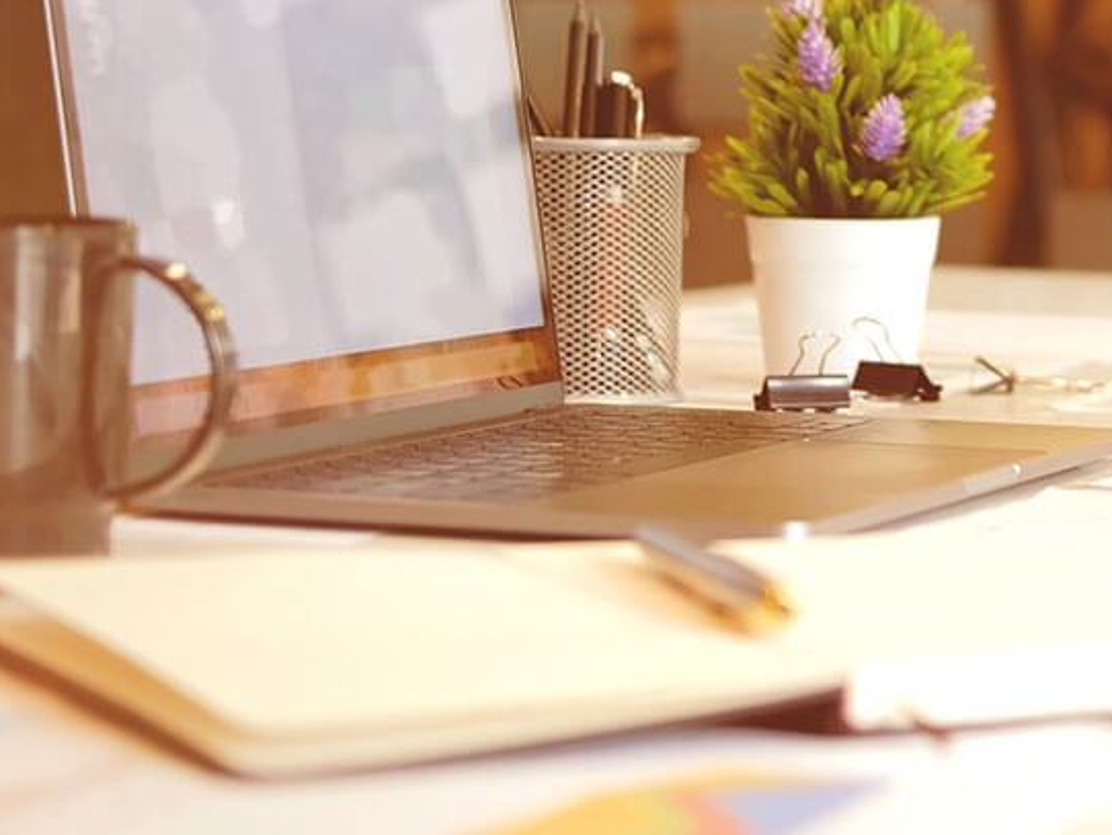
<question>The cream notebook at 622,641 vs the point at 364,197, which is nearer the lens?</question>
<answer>The cream notebook at 622,641, it seems.</answer>
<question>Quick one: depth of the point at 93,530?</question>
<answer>Around 1.07 meters.</answer>
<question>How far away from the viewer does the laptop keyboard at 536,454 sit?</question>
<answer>Its depth is about 1.25 meters.</answer>
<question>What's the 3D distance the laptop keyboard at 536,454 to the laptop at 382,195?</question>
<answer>~0.12 meters</answer>
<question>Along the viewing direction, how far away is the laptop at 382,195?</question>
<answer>I'd say 1.32 meters.</answer>
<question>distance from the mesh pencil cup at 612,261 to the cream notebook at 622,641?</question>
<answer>Best guess: 0.52 meters.</answer>
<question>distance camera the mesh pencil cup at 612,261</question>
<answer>It's about 1.47 meters away.</answer>
